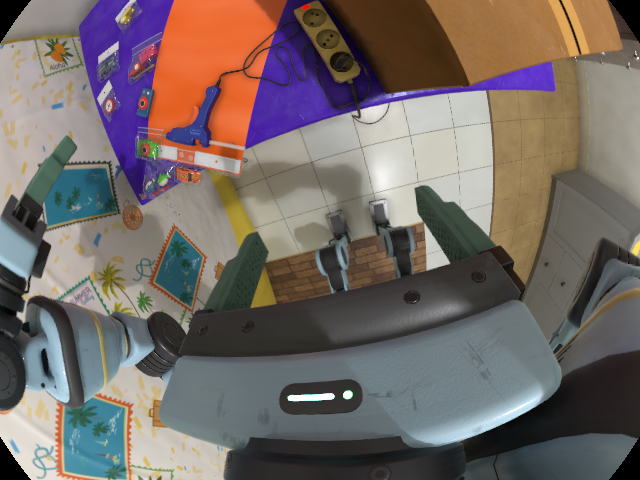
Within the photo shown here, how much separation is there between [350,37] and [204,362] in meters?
0.44

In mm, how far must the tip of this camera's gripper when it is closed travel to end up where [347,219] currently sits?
1026

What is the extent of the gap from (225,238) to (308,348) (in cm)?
93.8

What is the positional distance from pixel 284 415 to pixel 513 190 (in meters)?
1.56

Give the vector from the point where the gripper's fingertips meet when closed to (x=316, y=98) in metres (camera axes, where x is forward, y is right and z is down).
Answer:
(0.183, -0.017, -0.229)

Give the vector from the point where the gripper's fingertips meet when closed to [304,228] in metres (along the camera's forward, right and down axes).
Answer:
(1.052, -0.094, -0.049)

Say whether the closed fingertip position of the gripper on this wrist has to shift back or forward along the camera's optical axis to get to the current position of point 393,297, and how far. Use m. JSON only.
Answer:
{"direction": "back", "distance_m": 0.093}

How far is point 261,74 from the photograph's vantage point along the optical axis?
30.9 cm

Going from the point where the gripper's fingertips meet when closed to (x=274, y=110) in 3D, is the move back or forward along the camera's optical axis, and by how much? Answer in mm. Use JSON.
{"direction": "forward", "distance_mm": 195}

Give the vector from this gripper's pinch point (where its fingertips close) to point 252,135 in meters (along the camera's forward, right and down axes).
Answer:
(0.221, -0.135, -0.179)

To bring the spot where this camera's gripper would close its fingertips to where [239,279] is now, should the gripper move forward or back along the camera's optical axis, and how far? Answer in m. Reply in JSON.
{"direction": "back", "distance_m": 0.033}

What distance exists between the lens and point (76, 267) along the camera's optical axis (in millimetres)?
274

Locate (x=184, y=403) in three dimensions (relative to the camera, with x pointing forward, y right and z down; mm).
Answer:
(45, -39, 47)

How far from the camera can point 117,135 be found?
1.138 feet

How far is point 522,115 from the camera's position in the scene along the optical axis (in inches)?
29.30

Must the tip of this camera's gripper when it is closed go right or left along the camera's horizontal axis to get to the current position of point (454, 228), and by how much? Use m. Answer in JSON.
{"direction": "right", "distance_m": 0.050}

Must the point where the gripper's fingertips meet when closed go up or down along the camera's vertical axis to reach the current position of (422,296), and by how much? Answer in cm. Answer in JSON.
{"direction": "down", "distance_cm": 2.8}

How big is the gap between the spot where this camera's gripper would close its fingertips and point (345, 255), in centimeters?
64.2

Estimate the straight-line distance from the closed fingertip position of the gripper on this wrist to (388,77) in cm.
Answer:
26.1

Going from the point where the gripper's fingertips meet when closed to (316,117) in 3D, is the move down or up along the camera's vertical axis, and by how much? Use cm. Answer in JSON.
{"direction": "up", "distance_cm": 20.0}
